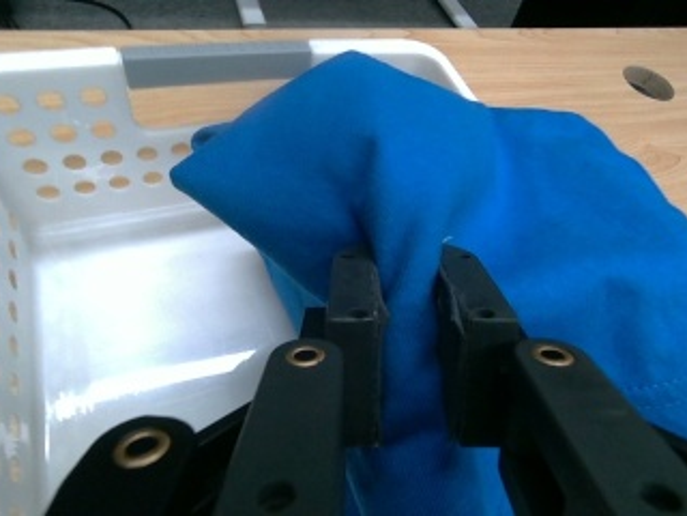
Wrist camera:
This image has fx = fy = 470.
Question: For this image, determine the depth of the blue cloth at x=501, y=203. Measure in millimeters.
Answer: The camera is 135 mm from the blue cloth at x=501, y=203.

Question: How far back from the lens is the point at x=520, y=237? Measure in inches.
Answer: About 5.1 in from the camera.

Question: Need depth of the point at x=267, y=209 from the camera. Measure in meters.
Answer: Its depth is about 0.119 m.

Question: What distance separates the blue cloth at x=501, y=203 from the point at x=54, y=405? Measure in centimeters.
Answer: The distance is about 18.4 cm.

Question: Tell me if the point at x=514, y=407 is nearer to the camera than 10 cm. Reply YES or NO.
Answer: YES

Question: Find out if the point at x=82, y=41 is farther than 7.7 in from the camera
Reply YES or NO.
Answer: YES

